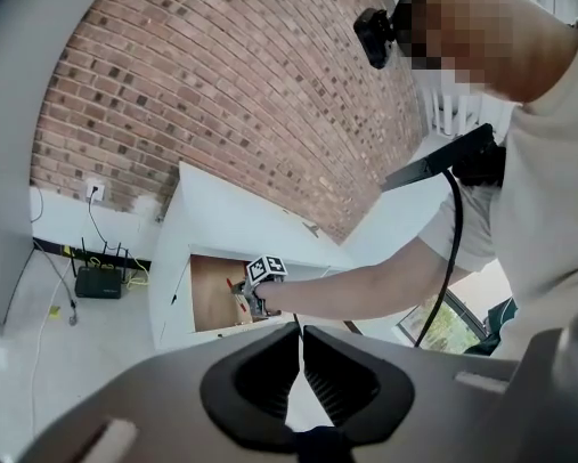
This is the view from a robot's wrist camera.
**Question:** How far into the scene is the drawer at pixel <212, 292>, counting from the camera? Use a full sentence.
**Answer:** The z-distance from the camera to the drawer at pixel <212, 292> is 58.5 cm.

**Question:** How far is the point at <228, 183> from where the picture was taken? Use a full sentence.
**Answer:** In camera coordinates, the point at <228, 183> has a depth of 93.7 cm.

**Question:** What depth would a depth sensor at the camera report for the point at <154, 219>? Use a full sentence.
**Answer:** Measured from the camera, the point at <154, 219> is 85.8 cm away.

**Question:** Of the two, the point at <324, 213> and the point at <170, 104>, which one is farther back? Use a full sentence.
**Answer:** Between the point at <324, 213> and the point at <170, 104>, the greater distance from the camera belongs to the point at <324, 213>.

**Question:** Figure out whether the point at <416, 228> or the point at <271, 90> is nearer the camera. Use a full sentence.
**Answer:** Weighing the point at <271, 90> against the point at <416, 228> for camera distance, the nearer is the point at <271, 90>.

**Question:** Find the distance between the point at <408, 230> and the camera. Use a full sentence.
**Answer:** The estimated depth of the point at <408, 230> from the camera is 168.4 cm.

